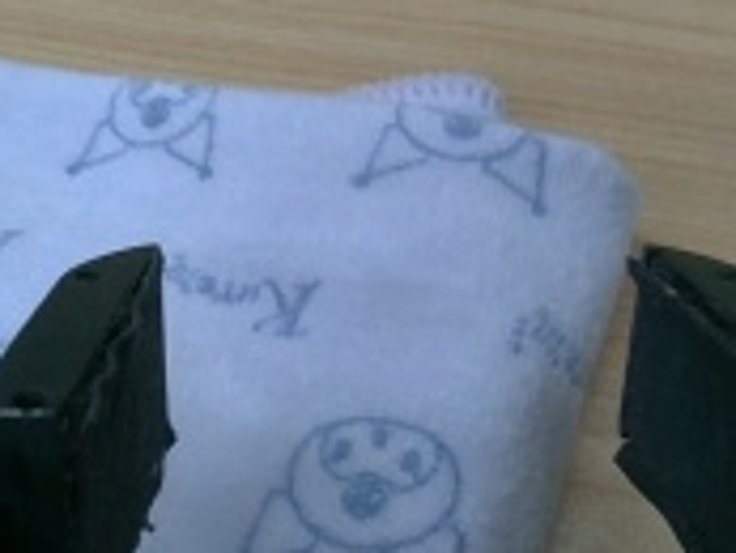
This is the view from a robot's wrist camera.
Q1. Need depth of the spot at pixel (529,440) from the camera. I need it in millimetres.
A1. 117

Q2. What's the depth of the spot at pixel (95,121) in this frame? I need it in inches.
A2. 6.2

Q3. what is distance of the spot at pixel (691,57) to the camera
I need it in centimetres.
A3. 17.4

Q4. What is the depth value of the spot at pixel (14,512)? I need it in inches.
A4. 2.7

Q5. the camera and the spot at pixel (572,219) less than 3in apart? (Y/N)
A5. N

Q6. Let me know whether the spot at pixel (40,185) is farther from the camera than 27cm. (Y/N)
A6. N

